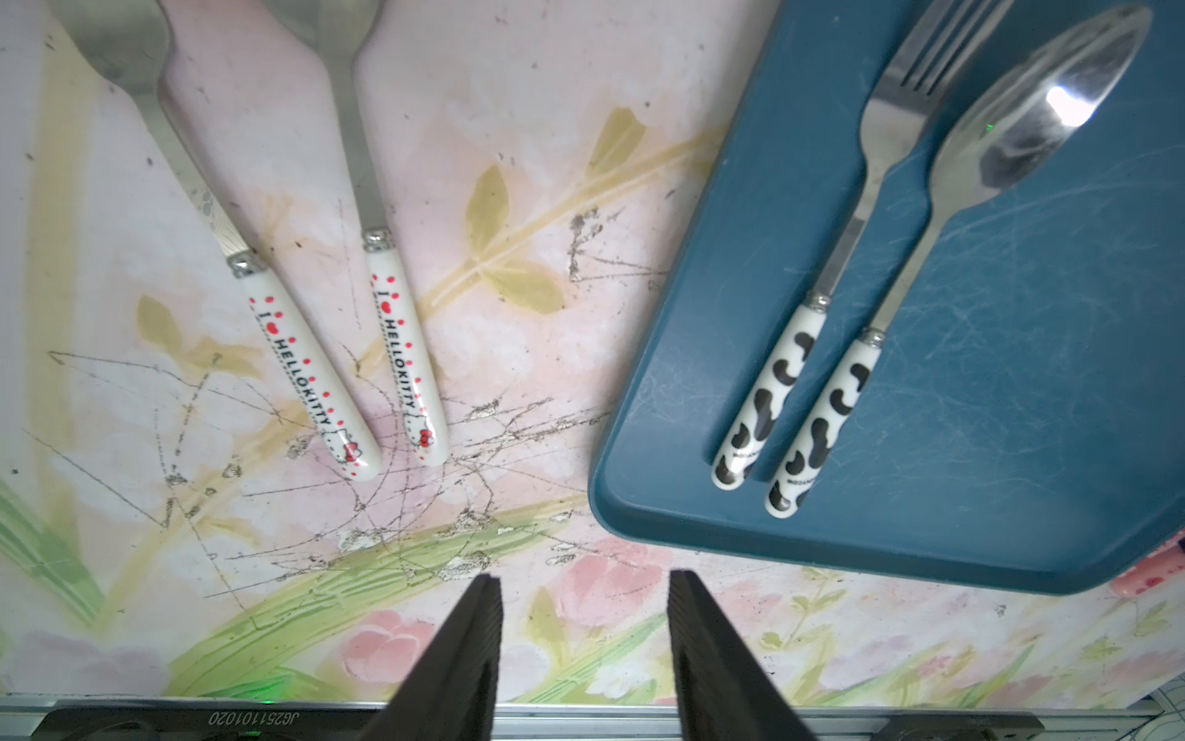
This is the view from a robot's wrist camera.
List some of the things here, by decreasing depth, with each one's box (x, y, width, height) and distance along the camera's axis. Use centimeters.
1. blue tray: [589, 0, 596, 594]; 20.3 cm
2. cow print handle fork: [712, 298, 114, 192]; 17.2 cm
3. cow print handle spoon: [765, 6, 387, 512]; 11.7 cm
4. Hello Kitty handle utensil: [264, 0, 185, 466]; 10.6 cm
5. Hello Kitty handle utensil: [49, 0, 332, 481]; 10.2 cm

